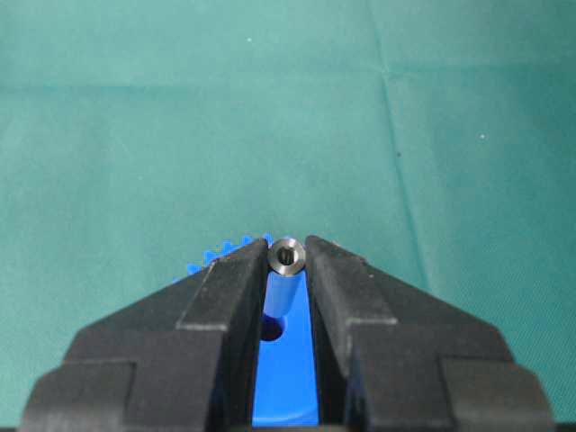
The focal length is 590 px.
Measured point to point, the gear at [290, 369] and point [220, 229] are 8.5 centimeters apart.
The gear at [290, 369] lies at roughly 21.6 centimeters from the camera.
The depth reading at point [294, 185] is 28.6 centimeters.
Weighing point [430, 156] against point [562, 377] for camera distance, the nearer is point [562, 377].
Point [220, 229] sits 27.6 centimeters from the camera.
